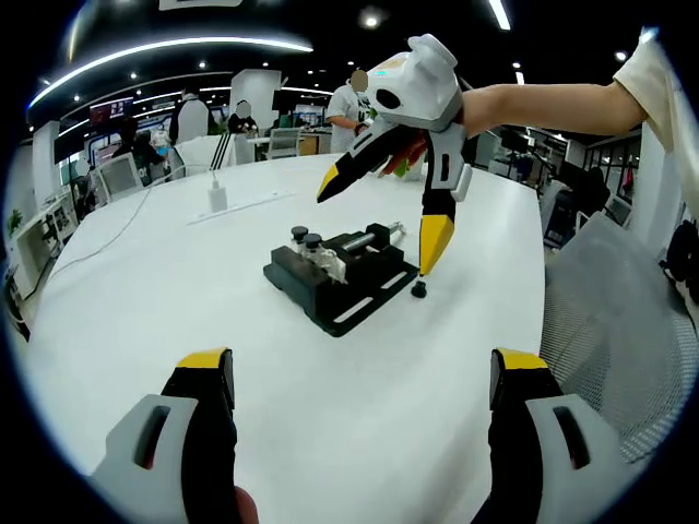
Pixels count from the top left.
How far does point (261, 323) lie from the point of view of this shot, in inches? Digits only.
7.9
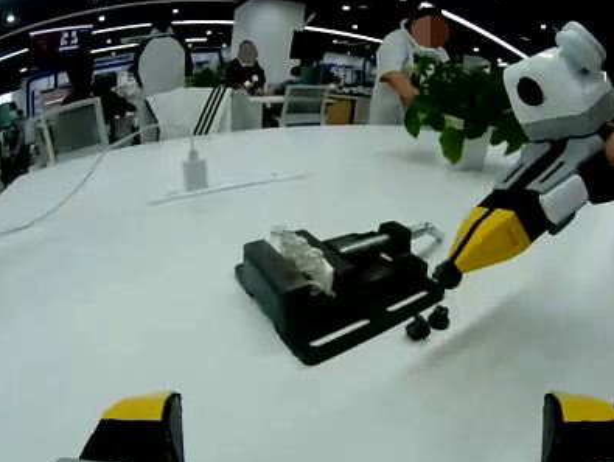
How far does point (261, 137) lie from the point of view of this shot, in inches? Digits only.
39.3
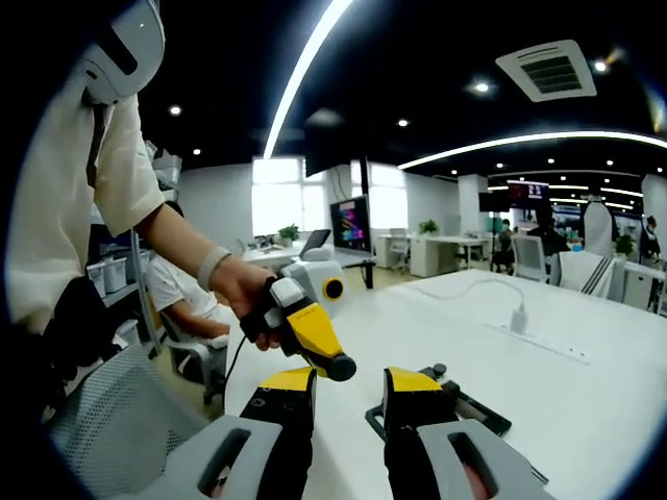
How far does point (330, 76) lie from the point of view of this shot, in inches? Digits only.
71.8
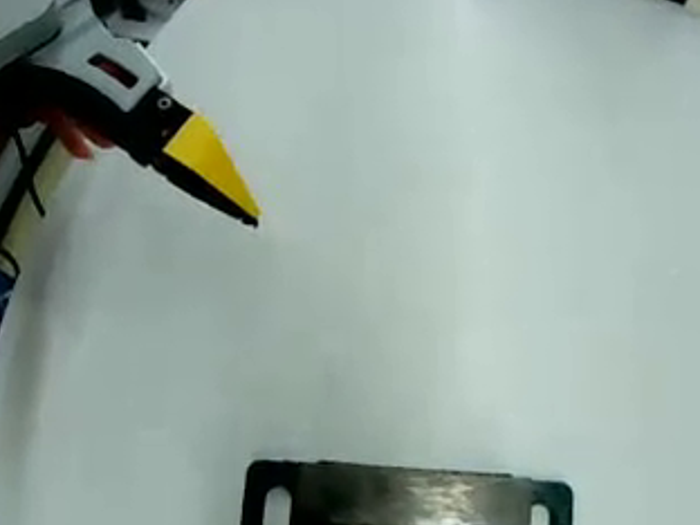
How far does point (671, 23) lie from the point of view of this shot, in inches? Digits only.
14.7
